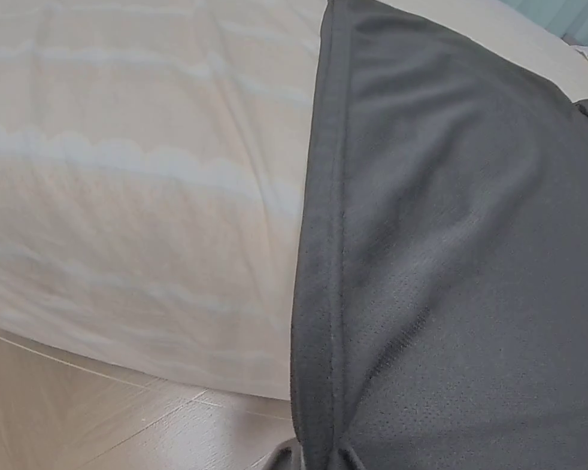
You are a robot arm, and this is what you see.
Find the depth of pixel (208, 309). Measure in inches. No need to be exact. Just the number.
7
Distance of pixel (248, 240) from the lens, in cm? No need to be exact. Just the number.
14
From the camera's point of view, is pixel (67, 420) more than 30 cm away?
Yes
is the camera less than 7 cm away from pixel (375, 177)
No
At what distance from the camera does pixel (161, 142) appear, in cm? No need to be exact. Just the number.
14
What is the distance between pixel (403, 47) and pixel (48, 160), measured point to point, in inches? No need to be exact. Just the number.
11
